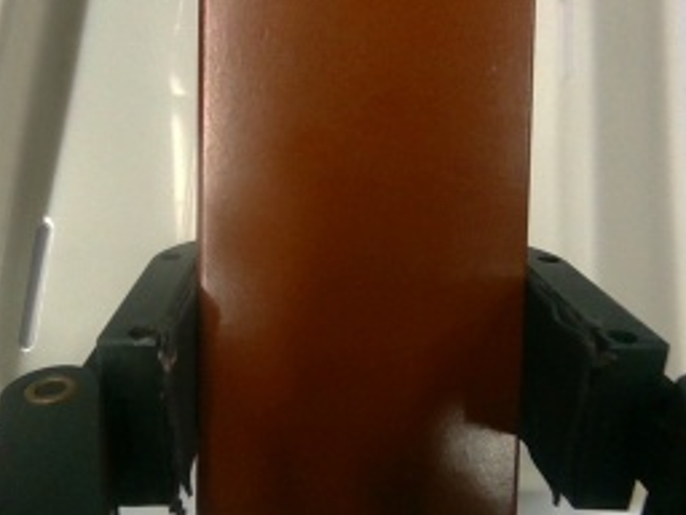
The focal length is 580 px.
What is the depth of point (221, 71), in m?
0.076
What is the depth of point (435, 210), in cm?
7.7
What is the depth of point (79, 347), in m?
0.170
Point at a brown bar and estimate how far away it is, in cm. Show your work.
Position in the image: (368, 65)
Edge pixels: (201, 234), (522, 236)
Span in the image = √((522 − 201)² + (236 − 234)²) = 321 px
True span ≈ 4.3 cm
Distance = focal length × true span ÷ span in the image = 580 × 4.3 ÷ 321 = 7.8 cm
